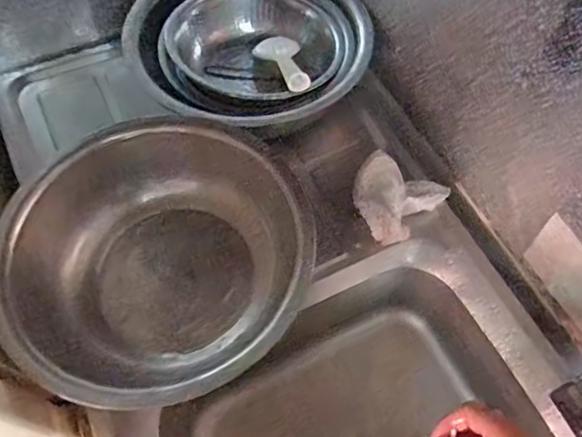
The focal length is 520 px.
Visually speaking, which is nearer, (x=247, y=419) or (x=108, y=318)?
(x=108, y=318)

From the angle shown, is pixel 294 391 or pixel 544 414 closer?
pixel 544 414

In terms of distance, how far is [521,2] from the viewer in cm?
48.1

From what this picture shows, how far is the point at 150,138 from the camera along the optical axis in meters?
0.647

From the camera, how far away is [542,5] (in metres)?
0.458

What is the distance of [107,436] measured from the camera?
565mm

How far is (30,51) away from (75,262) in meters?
0.432

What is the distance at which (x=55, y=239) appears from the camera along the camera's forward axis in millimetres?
607

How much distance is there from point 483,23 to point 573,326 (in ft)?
1.199

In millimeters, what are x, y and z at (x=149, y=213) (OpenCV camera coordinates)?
(-171, -6, 654)

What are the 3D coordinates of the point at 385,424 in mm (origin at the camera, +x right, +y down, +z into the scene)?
(139, 302, 751)

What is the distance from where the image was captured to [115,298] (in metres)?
0.628

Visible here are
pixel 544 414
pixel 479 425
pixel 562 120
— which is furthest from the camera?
pixel 544 414

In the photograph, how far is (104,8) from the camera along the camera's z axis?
2.812 feet

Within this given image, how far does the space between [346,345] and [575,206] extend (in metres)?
0.405

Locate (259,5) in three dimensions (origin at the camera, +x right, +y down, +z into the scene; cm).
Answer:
(-4.5, -31.4, 78.1)

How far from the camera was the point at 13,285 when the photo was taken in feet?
1.868

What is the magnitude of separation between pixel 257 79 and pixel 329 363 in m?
0.464

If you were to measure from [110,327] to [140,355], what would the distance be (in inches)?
1.86

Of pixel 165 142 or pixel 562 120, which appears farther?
pixel 165 142

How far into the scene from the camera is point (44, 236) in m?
0.600

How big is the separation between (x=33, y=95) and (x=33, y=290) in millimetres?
393

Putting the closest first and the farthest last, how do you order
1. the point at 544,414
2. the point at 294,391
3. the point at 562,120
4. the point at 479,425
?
the point at 479,425, the point at 562,120, the point at 544,414, the point at 294,391
